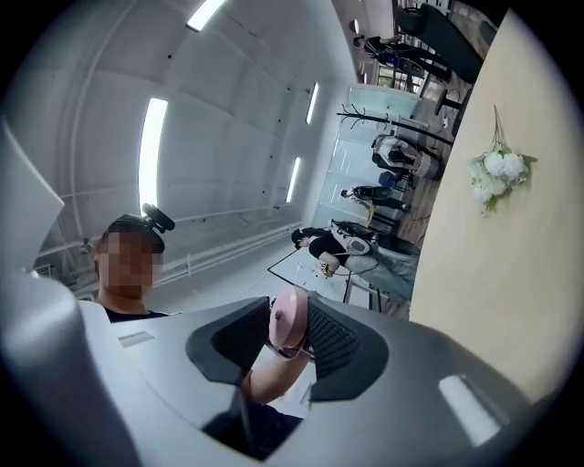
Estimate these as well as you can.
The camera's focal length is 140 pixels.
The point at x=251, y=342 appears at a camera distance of 7.3 cm.
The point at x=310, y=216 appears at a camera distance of 473.5 cm.
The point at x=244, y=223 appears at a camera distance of 354.7 cm.
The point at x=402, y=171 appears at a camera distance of 238.9 cm.
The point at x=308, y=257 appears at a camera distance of 207.1 cm.
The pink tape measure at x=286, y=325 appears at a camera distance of 9.5 cm.
